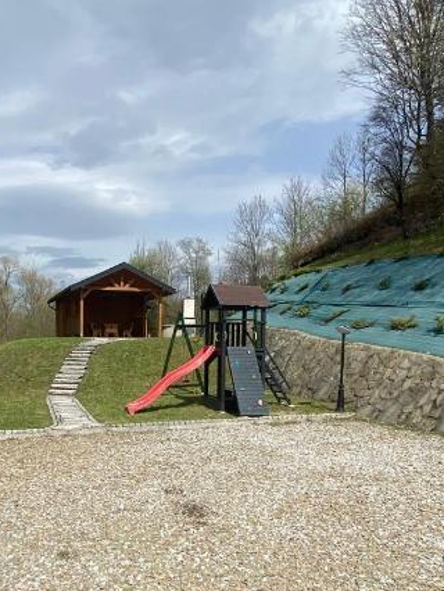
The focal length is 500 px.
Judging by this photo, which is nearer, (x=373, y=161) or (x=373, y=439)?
(x=373, y=439)

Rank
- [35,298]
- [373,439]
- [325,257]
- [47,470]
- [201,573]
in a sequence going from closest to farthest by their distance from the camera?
1. [201,573]
2. [47,470]
3. [373,439]
4. [325,257]
5. [35,298]

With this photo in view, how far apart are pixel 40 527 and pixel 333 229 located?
78.8ft

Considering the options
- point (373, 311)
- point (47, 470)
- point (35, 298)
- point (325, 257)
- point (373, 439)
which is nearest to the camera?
point (47, 470)

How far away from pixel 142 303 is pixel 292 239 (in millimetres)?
16384

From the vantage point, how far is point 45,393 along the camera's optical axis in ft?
39.4

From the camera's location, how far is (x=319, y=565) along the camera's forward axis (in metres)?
3.69

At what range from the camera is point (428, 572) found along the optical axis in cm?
368

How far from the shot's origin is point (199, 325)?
38.6 ft

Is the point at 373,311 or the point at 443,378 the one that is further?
the point at 373,311

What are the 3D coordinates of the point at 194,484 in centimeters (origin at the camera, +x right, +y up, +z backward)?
(-32, -218, -542)

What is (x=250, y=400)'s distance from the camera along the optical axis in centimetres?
998

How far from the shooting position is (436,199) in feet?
62.1

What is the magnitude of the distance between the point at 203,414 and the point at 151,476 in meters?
4.27

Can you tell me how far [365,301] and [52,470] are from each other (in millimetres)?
9674

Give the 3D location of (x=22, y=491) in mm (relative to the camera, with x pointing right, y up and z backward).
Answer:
(-2214, -2188, -4982)

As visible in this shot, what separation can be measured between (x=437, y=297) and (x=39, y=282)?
3002 cm

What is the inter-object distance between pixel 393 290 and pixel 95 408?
7.65 m

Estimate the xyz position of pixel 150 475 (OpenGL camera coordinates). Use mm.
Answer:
(-882, -2209, -5734)

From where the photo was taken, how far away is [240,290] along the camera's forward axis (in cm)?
1161

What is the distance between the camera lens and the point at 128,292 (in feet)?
68.5

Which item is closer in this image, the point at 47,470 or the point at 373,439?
the point at 47,470

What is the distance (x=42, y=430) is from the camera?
25.9ft
